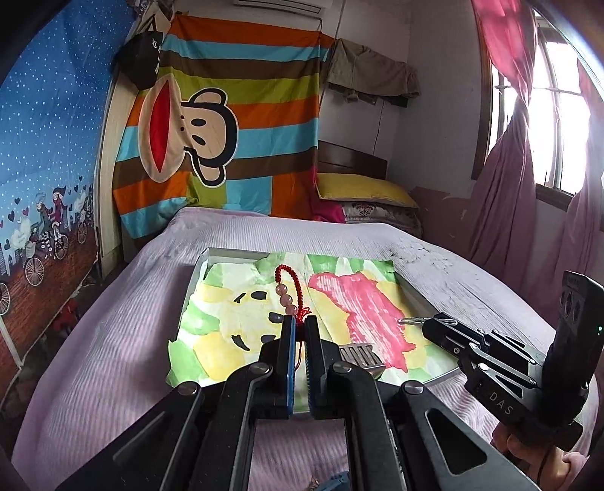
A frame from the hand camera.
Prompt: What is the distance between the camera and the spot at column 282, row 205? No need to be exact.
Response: 1.39 metres or so.

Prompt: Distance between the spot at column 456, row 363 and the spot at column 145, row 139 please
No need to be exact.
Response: Roughly 1.51 metres.

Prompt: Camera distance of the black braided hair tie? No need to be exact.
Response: This image doesn't seem to have a black braided hair tie in it.

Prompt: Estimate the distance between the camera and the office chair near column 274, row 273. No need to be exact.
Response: This photo doesn't show any office chair.

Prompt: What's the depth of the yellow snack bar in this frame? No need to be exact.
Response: I don't see any yellow snack bar in this image.

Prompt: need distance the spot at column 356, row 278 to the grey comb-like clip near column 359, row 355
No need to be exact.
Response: Estimated: 0.22 metres.

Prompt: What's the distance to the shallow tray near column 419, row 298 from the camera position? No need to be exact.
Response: Approximately 0.36 metres.

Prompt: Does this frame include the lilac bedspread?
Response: yes

